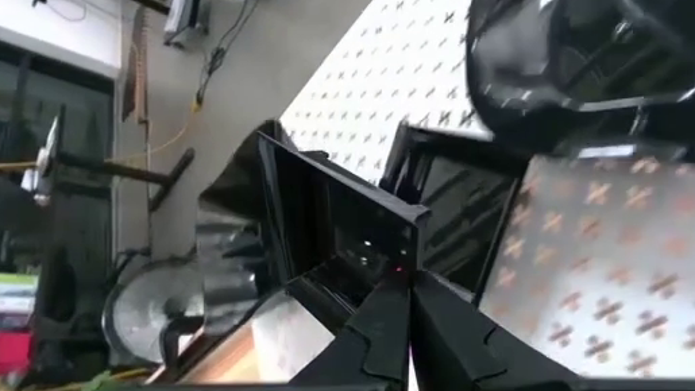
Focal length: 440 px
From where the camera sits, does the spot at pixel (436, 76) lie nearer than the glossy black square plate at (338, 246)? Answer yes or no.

No

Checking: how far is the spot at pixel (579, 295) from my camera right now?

Around 12.7 cm.

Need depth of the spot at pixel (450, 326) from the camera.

The camera is 7.3 cm from the spot at pixel (450, 326).

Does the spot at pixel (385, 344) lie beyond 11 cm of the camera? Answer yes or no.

No

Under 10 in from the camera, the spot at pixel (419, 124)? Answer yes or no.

Yes

